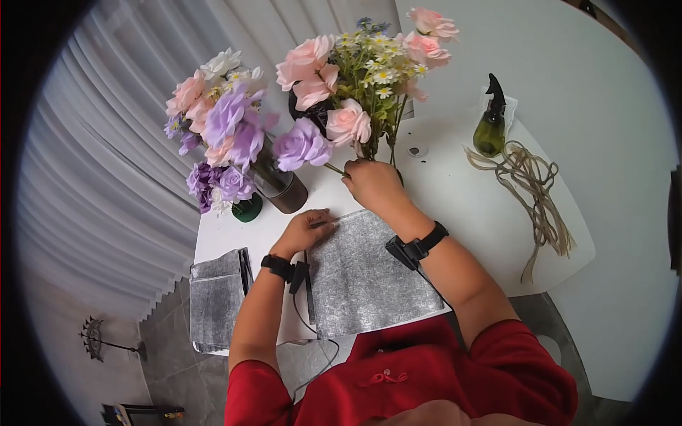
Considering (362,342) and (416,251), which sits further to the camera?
(362,342)

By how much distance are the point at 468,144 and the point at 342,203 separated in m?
0.394

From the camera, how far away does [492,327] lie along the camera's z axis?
22.3 centimetres

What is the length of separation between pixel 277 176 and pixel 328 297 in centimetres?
30.6

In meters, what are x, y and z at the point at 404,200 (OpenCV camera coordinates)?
(0.085, -0.031, 0.343)

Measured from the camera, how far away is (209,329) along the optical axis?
0.477 meters

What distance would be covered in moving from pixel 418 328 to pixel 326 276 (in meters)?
0.250

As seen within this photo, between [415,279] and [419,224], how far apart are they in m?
0.139

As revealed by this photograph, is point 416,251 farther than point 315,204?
No

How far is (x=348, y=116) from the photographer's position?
285 mm

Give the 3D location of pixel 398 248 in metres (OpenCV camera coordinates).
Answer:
(0.083, 0.051, 0.378)

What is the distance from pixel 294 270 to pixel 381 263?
0.183m

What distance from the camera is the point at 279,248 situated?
0.418 metres

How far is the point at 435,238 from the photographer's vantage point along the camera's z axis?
32.7 centimetres

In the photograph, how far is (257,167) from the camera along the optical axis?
441 mm

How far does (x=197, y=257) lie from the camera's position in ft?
2.059

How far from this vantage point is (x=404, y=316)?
389 millimetres

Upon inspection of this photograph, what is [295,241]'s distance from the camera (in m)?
0.425

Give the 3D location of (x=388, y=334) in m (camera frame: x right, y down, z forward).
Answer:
(0.094, 0.287, 0.491)

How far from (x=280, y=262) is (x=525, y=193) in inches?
23.17
